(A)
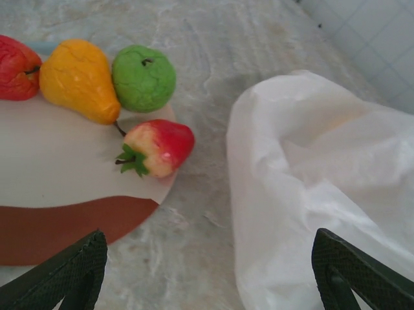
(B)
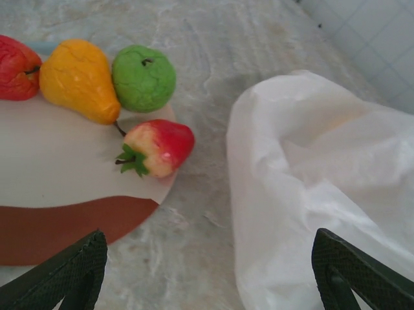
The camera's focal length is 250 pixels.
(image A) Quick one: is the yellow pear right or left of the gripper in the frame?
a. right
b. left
b

